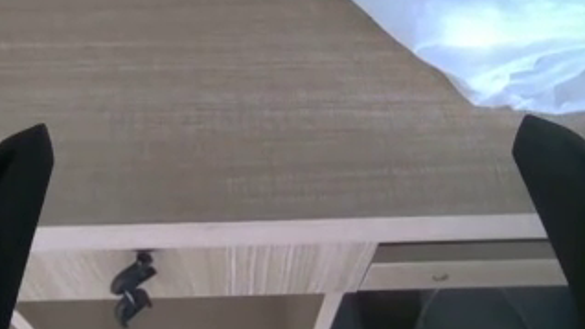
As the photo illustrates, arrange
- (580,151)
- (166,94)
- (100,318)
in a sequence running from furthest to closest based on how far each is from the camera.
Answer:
(100,318) → (166,94) → (580,151)

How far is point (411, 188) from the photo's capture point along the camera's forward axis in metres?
0.33

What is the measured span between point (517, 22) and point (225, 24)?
0.17 m

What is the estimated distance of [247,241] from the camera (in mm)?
317

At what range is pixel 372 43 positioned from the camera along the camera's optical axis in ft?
1.26

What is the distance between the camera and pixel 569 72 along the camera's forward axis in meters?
0.34

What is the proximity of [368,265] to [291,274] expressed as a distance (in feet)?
0.17

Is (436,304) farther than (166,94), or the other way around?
(436,304)

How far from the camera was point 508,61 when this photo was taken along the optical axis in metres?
0.33

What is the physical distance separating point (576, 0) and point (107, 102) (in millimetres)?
251

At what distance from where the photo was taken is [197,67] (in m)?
0.36

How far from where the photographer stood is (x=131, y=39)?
0.37 metres

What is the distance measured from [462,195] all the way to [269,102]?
116 millimetres

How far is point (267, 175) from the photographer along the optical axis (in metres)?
0.32

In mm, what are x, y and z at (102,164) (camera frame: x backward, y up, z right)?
(-316, -1, -101)

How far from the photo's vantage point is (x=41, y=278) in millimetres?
381

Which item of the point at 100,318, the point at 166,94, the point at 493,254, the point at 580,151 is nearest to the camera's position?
the point at 580,151

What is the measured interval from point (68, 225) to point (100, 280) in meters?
0.11

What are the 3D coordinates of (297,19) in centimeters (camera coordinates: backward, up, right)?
(-38.9, 9.2, 0.2)

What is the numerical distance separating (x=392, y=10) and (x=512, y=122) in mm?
93

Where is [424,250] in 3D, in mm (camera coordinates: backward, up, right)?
(-413, -58, 86)
